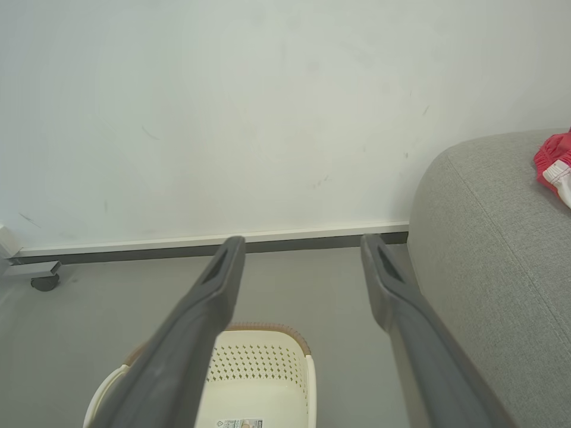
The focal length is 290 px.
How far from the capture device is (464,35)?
50.2 cm

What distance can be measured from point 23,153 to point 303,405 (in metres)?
0.870

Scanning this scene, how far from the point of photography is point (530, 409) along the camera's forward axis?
20.7 cm

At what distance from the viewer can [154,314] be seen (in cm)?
73.5

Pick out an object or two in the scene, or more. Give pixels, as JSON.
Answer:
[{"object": "paper label", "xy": [237, 423]}]

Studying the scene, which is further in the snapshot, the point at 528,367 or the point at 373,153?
the point at 373,153

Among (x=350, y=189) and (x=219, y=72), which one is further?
(x=350, y=189)

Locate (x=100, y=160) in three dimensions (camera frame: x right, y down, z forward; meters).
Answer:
(-0.443, -0.127, 0.740)

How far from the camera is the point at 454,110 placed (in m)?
0.571

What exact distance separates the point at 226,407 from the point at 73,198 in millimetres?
669

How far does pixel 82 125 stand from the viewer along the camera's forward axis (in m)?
0.697

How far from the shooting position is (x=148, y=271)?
2.841ft

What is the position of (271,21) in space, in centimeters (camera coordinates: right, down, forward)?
(-2.4, -34.3, 53.9)

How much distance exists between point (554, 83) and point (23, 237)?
1.413 m

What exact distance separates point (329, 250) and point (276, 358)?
35.9cm

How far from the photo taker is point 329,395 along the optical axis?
0.498 m

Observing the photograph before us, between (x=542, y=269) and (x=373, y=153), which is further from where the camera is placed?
(x=373, y=153)

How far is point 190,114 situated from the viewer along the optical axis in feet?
2.134
